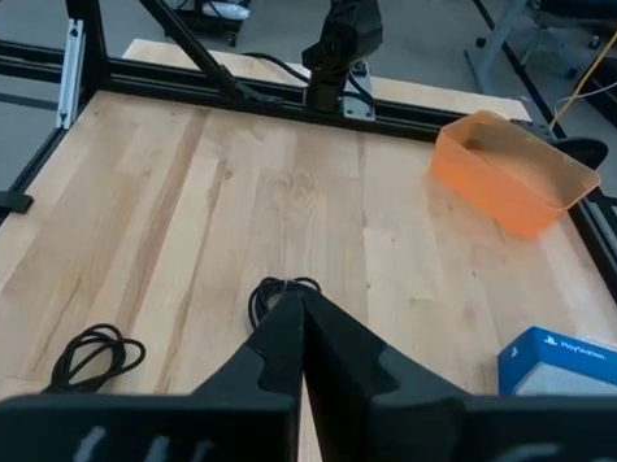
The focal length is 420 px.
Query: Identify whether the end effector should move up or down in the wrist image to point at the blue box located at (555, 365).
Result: Needs to go down.
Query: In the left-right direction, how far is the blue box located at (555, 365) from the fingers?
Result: Probably 242 millimeters right.
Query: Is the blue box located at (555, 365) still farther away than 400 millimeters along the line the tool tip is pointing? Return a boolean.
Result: False
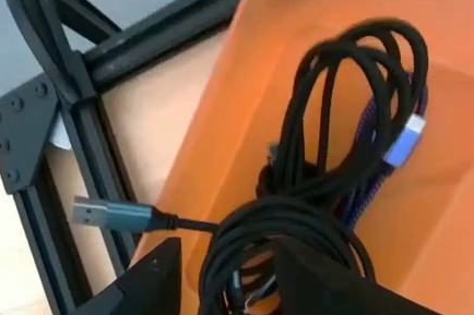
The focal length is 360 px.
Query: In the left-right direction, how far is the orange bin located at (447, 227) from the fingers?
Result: Probably 114 millimeters right.
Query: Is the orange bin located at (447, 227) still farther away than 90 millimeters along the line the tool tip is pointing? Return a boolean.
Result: False
